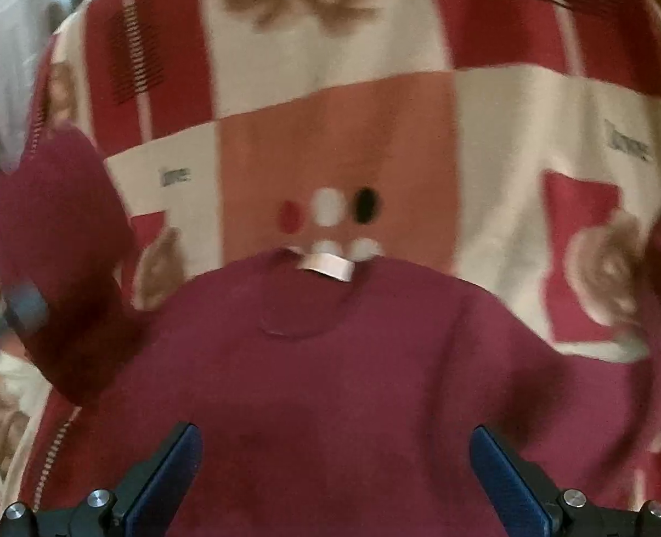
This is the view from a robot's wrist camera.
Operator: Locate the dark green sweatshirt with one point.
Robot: I'd need a view that shows the dark green sweatshirt, and this one doesn't.
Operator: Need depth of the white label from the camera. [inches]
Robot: I'd say 12.1 inches.
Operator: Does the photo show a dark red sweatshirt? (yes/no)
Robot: Yes.
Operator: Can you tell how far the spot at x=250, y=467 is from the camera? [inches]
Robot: Approximately 7.3 inches.
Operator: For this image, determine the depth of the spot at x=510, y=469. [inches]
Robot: 2.9 inches, roughly.
